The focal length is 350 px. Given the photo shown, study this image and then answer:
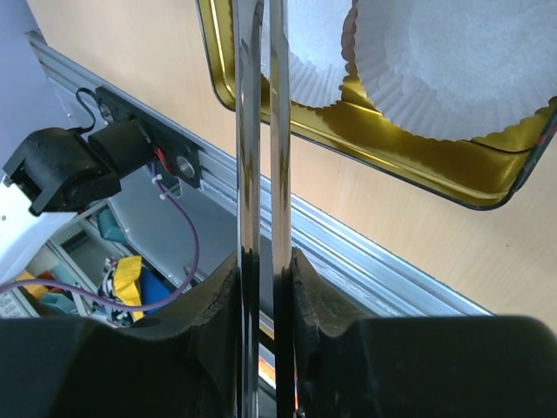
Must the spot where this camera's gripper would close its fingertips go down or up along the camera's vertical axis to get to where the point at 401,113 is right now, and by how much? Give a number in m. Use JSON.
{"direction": "up", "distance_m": 0.067}

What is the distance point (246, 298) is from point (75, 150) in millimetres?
328

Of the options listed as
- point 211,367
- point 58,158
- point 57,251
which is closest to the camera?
point 211,367

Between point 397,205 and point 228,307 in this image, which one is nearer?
point 228,307

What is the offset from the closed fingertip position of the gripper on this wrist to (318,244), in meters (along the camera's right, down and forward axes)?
(0.042, 0.013, 0.188)

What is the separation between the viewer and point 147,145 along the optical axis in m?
0.421

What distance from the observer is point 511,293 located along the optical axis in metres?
0.221

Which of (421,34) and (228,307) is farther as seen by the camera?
(421,34)

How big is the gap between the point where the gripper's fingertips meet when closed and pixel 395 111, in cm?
9.4

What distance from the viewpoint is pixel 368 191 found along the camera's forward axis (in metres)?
0.252

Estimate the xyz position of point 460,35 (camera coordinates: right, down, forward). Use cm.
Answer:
(7.4, -7.2, 13.9)

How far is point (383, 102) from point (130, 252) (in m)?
2.333

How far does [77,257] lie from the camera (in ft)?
8.146

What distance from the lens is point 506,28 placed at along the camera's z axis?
0.128m

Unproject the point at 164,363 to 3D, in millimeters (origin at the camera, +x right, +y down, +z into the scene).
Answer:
(-17, 22, 49)

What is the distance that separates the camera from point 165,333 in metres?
0.061

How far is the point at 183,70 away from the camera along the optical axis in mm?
316

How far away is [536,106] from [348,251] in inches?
7.80

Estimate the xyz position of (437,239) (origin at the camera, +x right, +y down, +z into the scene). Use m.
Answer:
(0.108, 0.019, 0.236)

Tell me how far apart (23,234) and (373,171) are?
370 millimetres

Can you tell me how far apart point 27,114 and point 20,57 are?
9.4 cm

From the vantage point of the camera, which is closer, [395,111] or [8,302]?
[395,111]

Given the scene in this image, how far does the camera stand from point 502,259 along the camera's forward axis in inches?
8.27

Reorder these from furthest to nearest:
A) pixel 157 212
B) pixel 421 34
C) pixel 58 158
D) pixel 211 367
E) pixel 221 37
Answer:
pixel 157 212 > pixel 58 158 > pixel 221 37 > pixel 421 34 > pixel 211 367

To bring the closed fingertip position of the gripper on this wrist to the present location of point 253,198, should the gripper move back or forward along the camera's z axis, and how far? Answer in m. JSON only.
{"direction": "back", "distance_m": 0.030}

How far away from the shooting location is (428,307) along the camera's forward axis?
284mm

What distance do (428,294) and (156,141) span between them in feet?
1.141
